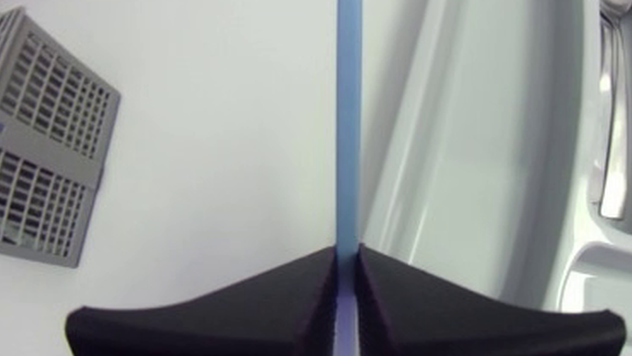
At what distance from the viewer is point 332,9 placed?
0.834 ft

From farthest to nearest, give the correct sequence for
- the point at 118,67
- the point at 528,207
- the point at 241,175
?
1. the point at 118,67
2. the point at 241,175
3. the point at 528,207

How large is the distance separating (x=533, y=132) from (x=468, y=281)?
0.091m

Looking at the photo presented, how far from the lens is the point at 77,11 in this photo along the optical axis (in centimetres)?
34.6

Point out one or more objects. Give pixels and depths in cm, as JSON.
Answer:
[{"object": "spoon", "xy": [610, 53], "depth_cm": 18.8}]

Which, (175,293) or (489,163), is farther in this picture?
(175,293)

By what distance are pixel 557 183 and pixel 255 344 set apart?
0.548 ft

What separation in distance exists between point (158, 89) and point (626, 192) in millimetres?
323

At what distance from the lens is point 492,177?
195 mm

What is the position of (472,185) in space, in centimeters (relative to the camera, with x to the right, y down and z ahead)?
(8.4, 0.5, 19.7)

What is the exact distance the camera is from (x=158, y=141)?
25.9 centimetres

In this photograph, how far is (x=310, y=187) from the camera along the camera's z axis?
0.222 meters

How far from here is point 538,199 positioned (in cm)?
17.9

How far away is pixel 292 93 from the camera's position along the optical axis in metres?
0.242

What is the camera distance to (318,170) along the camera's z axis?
223 mm

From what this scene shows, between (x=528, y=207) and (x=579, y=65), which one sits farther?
(x=528, y=207)

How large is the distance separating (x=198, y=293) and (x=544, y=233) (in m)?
0.192

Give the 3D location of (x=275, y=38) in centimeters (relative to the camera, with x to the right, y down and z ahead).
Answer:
(-2.9, -9.7, 25.8)
